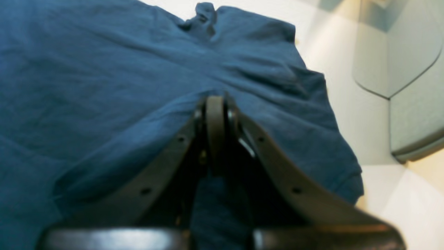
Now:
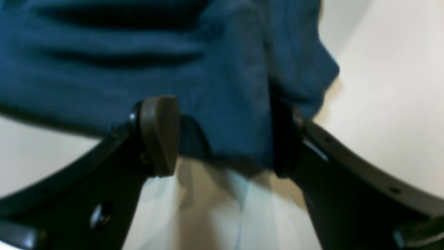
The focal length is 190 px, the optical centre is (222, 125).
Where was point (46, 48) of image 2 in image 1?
out of view
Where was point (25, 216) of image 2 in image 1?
on the gripper
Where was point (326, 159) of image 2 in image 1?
on the gripper
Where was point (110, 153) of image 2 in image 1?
on the gripper
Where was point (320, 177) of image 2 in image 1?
on the gripper
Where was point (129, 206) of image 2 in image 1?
on the gripper
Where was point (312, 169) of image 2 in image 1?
on the gripper
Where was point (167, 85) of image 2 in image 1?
out of view
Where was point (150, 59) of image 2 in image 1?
out of view
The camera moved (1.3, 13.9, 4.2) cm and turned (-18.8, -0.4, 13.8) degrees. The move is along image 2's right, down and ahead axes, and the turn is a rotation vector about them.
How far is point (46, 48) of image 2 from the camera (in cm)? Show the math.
Match in image 1: out of view, so can't triangulate
Estimated depth ≈ 12.0 cm
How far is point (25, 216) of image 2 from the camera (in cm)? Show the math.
Match in image 1: it moves with the camera, so can't triangulate
Estimated depth ≈ 4.2 cm
